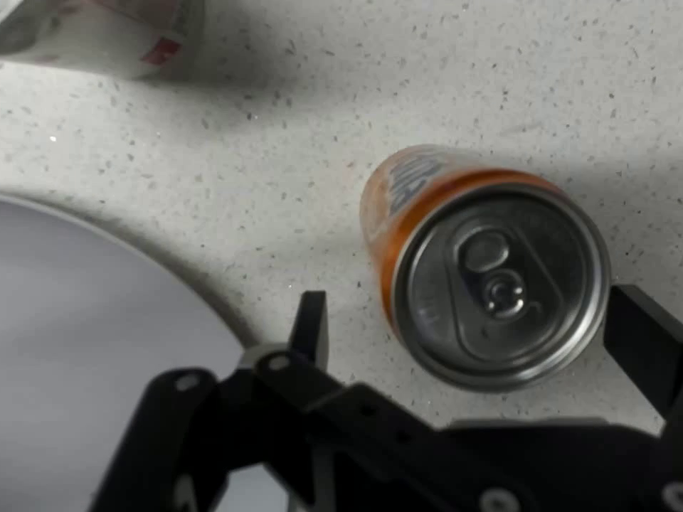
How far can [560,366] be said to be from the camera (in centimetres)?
13.2

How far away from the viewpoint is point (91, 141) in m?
0.212

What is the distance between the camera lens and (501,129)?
21.4cm

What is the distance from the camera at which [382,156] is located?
21.6 cm

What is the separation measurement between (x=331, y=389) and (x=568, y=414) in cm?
19.8

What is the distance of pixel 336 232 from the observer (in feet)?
0.737

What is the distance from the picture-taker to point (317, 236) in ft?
0.737

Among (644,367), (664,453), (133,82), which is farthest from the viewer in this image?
(133,82)

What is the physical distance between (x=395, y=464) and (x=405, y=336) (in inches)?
2.02

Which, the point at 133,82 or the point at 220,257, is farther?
the point at 220,257

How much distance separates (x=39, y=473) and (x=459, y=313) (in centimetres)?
22.4

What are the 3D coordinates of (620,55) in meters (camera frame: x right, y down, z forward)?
(0.115, -0.083, 0.207)

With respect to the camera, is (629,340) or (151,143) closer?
(629,340)

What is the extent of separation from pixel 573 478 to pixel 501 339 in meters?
0.051

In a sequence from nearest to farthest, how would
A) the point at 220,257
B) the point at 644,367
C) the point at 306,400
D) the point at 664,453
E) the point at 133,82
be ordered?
the point at 664,453
the point at 306,400
the point at 644,367
the point at 133,82
the point at 220,257

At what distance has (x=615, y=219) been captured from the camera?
0.226m

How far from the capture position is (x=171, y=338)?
0.225 m

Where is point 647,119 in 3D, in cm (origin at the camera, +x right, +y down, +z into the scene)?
(13.1, -5.9, 21.5)

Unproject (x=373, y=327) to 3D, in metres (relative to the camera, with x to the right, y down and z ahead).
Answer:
(0.015, 0.033, 0.237)

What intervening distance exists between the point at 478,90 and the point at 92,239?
0.166 metres

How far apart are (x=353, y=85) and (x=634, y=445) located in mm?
164

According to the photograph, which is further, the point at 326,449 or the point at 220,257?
the point at 220,257

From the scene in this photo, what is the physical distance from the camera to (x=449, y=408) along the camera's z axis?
0.250m
